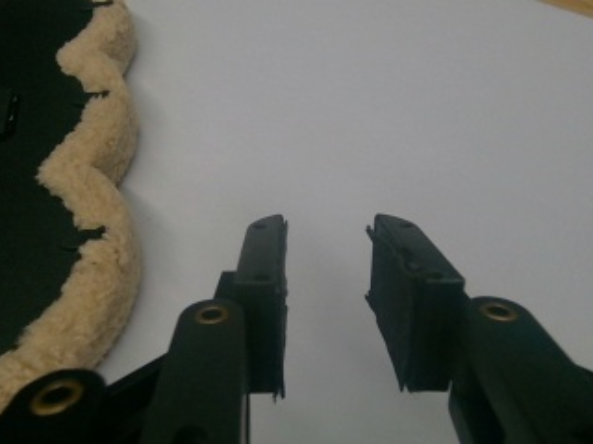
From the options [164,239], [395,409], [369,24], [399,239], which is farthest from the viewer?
[369,24]

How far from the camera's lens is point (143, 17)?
0.944 feet

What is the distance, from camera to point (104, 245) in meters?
0.16

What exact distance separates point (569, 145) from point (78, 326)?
26.8 centimetres

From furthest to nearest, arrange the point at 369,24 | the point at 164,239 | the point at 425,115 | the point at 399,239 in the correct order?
the point at 369,24 → the point at 425,115 → the point at 164,239 → the point at 399,239

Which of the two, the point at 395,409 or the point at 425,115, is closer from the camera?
the point at 395,409

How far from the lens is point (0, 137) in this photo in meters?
0.19

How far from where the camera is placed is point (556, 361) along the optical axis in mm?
59

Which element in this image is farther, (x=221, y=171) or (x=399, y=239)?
(x=221, y=171)

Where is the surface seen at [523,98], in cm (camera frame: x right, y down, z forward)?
(14.3, -7.8, 25.3)

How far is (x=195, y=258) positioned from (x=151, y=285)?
2.3 cm

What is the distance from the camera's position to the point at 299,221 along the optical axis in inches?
7.93

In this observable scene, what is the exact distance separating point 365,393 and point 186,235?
108 mm

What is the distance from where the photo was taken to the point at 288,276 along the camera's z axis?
0.19 m

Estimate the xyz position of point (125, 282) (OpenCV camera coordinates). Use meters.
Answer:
(-0.068, 0.024, 0.160)

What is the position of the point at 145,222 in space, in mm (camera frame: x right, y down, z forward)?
(-75, 0, 198)

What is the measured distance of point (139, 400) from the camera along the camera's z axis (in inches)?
2.57

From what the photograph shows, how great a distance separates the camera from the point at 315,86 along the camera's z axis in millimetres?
253

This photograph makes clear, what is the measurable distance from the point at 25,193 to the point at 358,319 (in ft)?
0.52

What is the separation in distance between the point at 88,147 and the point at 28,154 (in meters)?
0.03

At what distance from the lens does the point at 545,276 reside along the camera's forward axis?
0.19 meters

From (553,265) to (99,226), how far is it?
0.21m
